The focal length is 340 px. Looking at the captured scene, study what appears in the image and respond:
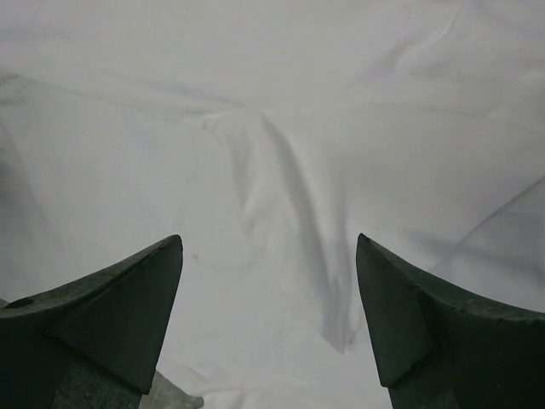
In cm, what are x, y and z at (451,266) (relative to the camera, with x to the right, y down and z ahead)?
(11.7, 4.3, 22.5)

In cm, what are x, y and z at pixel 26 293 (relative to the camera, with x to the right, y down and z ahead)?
(-29.4, 10.6, 38.5)

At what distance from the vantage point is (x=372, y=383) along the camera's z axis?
0.837 feet

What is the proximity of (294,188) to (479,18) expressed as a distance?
160mm

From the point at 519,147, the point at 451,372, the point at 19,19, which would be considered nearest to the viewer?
the point at 451,372

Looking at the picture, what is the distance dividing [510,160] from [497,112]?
31 mm

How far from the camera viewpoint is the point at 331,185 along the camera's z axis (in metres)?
0.25

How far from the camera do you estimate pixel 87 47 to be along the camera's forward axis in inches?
12.13

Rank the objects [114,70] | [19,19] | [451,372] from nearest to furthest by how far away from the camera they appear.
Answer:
[451,372] < [114,70] < [19,19]

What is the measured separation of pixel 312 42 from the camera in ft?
0.78

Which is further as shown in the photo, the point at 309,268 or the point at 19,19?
the point at 19,19

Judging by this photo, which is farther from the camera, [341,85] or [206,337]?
[206,337]

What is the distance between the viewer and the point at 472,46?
20.5cm

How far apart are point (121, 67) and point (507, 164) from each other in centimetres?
31.3

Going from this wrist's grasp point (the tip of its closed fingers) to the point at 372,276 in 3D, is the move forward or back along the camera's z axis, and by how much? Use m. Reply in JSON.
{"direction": "back", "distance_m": 0.029}

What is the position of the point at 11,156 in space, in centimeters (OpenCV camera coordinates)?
(-29.4, -5.1, 36.3)

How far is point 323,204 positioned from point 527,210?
0.13 meters

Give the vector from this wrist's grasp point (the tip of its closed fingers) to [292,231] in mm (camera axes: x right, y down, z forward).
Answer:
(16, 4, 112)

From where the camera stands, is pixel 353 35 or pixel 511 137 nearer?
pixel 511 137

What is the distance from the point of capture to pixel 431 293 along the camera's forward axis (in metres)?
0.08

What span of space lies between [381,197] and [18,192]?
385 mm

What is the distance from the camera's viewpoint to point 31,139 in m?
0.35

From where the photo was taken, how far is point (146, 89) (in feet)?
0.96

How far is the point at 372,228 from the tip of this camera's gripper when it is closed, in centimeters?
11.6

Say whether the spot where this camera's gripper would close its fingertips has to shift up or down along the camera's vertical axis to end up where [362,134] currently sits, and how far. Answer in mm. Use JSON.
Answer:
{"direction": "up", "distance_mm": 66}

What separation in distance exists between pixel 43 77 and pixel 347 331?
1.224 feet

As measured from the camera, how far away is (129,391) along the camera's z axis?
3.86 inches
